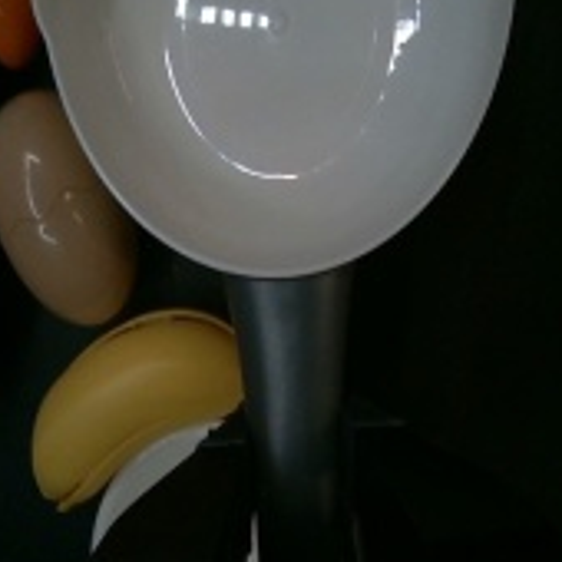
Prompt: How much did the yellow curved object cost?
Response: I can't tell its price from the photo.

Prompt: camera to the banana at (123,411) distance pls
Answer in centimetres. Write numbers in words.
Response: Seventeen centimetres

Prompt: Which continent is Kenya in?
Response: Kenya is in Africa.

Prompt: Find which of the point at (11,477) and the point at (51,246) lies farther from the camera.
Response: The point at (11,477)

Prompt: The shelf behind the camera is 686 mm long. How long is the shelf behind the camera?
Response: The shelf is 686 mm long.

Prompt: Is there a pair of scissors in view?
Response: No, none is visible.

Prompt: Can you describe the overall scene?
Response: A shiny white bowl-like object fills the top of the view, with a dark grey cylindrical part below it. To the left are a yellow banana-shaped object, a brownish rounded object and a bit of something orange at the corner. The background is very dark.

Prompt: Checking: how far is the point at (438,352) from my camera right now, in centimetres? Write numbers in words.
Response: Nineteen centimetres

